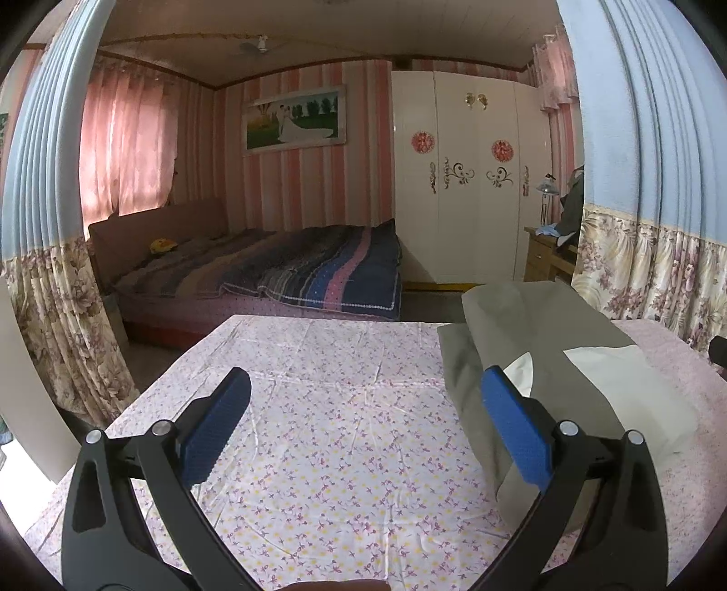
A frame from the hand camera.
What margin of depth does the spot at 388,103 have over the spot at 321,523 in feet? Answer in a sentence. In this image, the spot at 388,103 is behind the spot at 321,523 by roughly 8.0 feet.
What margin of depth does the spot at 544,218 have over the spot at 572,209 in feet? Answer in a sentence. In this image, the spot at 544,218 is behind the spot at 572,209 by roughly 2.9 feet.
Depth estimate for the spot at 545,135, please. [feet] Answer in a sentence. The spot at 545,135 appears at a camera distance of 6.6 feet.
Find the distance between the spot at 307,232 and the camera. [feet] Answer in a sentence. The camera's distance to the spot at 307,232 comes out to 9.1 feet.
